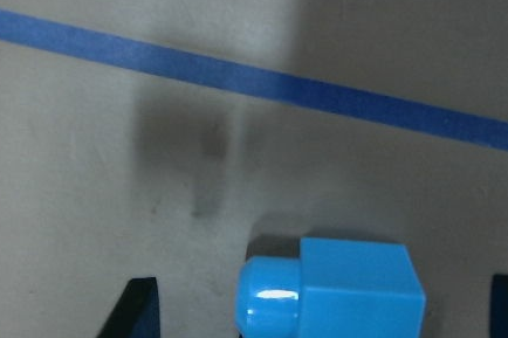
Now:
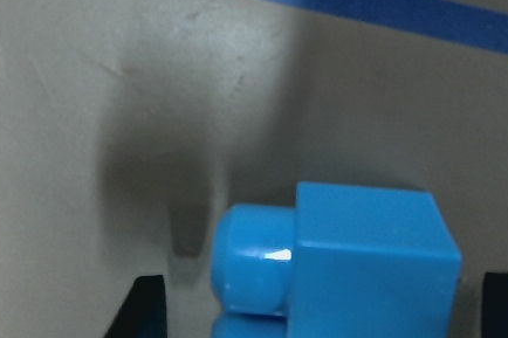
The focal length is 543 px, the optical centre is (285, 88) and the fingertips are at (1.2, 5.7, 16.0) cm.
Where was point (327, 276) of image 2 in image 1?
[324, 313]
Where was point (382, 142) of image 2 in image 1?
[366, 206]
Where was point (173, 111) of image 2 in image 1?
[204, 183]
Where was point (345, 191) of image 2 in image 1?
[337, 245]
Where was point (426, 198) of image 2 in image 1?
[401, 250]
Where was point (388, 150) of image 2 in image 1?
[371, 213]
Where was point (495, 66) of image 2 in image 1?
[452, 149]
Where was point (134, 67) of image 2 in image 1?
[176, 151]
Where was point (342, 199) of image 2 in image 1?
[335, 252]
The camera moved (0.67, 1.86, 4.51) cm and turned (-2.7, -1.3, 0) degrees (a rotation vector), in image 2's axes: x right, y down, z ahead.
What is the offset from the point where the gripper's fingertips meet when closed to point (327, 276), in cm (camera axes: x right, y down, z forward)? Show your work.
Match in image 1: (324, 313)
Lens distortion: small, but the parallax is too slight for a reliable depth
Depth by eye ≈ 12.5 cm
Right of the camera = (x - centre x) * depth / focal length = (327 - 285) * 12.5 / 543 = 1.0 cm
Down from the camera = (y - centre y) * depth / focal length = (276 - 88) * 12.5 / 543 = 4.3 cm
From the fingertips = (right, down, depth) - fingertips = (1.0, 4.3, 12.5) - (1.2, 5.7, 16.0) = (-0.2, -1.4, -3.5) cm
If I closed now, would that point be between the fingertips? no
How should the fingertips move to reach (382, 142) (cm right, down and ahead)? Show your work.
Match in image 1: (366, 206)
Lens distortion: small
Corrected for the turn = (366, 206) rotated by (2.7, 1.3, 0) degrees = (378, 180)
Shift in y = 180 - 142 = 38 px
Pixels from centre = 180 - 88 = 92 px
Depth = (focal length * move down - pixels from centre * move ahead) / shift = (543 * 1.86 - 92 * 4.51) / 38 = (1009.98 - 414.92) / 38 = 595.06 / 38 = 15.7 cm
Right of the camera = (x - centre x) * depth / focal length = (382 - 285) * 15.7 / 543 = 2.8 cm
Down from the camera = (y - centre y) * depth / focal length = (142 - 88) * 15.7 / 543 = 1.6 cm
From the fingertips = (right, down, depth) - fingertips = (2.8, 1.6, 15.7) - (1.2, 5.7, 16.0) = (1.6, -4.1, -0.3) cm
If I closed now, would that point be between the fingertips? no
